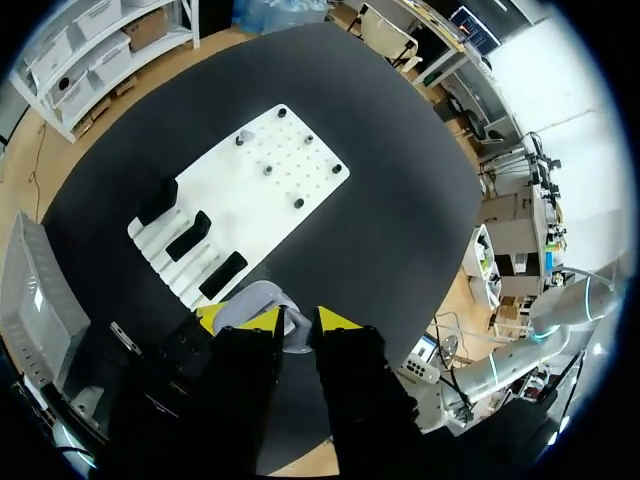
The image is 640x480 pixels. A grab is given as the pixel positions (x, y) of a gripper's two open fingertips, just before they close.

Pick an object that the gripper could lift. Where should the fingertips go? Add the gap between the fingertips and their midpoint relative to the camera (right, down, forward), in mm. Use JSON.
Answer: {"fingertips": [[239, 161], [251, 128]], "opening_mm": 55, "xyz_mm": [-83, -120, 261]}

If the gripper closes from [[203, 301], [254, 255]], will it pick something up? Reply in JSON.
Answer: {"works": true}

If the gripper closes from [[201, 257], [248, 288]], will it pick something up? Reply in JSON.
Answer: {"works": true}

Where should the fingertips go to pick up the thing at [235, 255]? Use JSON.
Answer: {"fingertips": [[212, 261], [236, 287]]}

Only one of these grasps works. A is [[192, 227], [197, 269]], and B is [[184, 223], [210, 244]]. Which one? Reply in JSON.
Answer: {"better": "B", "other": "finger_hits_object"}

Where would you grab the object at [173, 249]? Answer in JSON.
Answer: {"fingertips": [[181, 225], [203, 252]]}

